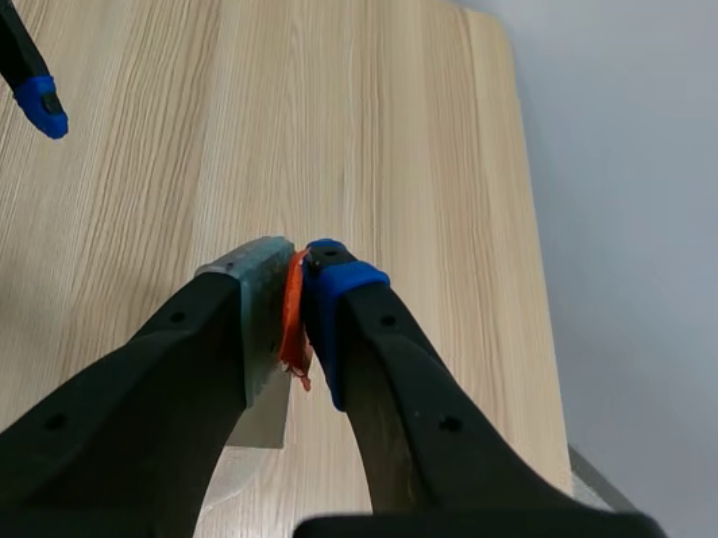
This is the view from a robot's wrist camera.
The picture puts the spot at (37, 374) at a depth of 36.3cm.
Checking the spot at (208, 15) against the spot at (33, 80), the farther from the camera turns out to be the spot at (208, 15).
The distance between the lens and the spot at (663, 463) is 123.6cm.
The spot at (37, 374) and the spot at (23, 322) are 3.8cm apart.
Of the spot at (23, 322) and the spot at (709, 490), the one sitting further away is the spot at (709, 490).
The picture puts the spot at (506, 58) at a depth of 71.6cm.
